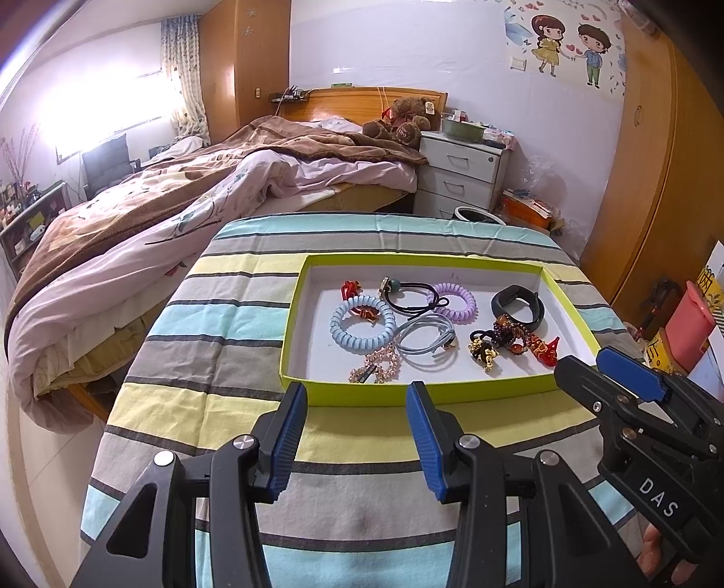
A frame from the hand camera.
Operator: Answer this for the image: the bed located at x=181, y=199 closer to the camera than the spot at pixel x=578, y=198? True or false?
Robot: True.
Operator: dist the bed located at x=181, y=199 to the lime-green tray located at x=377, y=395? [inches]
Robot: 34in.
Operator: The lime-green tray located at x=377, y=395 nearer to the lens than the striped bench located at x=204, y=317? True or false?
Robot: True.
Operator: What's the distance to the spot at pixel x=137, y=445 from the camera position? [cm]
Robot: 14cm.
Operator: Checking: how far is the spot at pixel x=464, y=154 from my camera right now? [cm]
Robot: 104cm.
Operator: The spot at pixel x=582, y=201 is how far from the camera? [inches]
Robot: 44in.
